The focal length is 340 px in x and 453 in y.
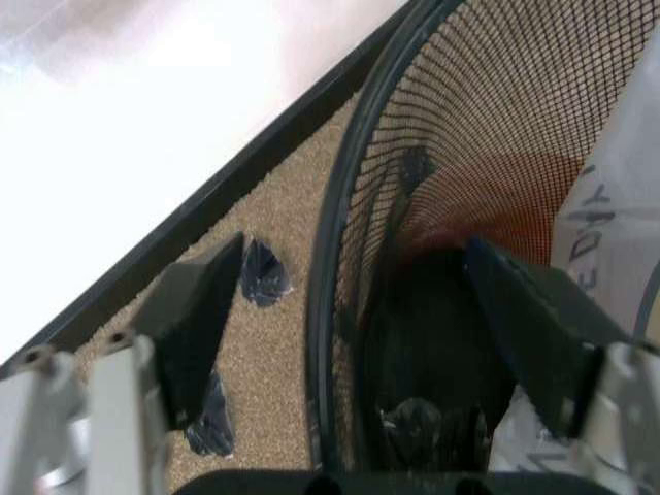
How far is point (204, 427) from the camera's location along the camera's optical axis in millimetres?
336

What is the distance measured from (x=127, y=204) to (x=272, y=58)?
0.158m

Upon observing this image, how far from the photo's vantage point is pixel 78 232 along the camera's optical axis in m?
0.271

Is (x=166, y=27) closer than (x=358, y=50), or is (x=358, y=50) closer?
(x=166, y=27)

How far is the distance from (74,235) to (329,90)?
0.261m

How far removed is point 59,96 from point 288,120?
202mm

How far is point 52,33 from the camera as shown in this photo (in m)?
0.175

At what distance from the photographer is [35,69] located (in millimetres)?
184

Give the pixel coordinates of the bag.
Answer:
(620,217)

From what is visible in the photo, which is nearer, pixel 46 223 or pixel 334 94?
pixel 46 223

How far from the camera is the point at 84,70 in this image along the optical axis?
0.200m

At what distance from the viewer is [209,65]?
256 millimetres

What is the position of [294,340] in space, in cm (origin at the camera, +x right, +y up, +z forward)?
(-3.5, -7.1, 35.2)

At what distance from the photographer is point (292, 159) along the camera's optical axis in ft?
1.294

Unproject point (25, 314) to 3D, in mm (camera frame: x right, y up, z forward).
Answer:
(-263, -41, 288)

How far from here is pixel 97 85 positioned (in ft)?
0.689

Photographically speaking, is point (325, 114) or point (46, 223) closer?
point (46, 223)

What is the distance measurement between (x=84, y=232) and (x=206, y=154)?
111mm
